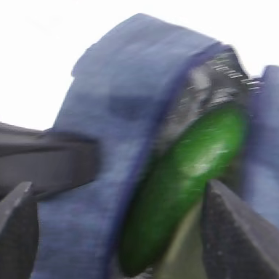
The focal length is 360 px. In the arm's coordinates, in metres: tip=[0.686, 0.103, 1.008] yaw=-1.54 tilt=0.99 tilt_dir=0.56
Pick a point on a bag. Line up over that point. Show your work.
Bag: pixel (86, 187)
Going straight down, the gripper lands at: (173, 218)
Error right in the image ≈ -0.039 m
Error up in the image ≈ 0.016 m
Image right, in the arm's axes = (cos(yaw), sin(yaw)) = (cos(-1.54), sin(-1.54)) = (0.031, -1.000)
Image up, in the arm's axes = (-sin(yaw), cos(yaw)) = (1.000, 0.031)
Move = error right · image right + error up · image up = -0.039 · (0.031, -1.000) + 0.016 · (1.000, 0.031) = (0.015, 0.039) m
Target = tip + move = (0.686, 0.103) + (0.015, 0.039) = (0.701, 0.142) m
Length of the move = √(0.015² + 0.039²) = 0.042 m
Lined up before moving (within 0.02 m)? 0.042 ≥ 0.02, so no
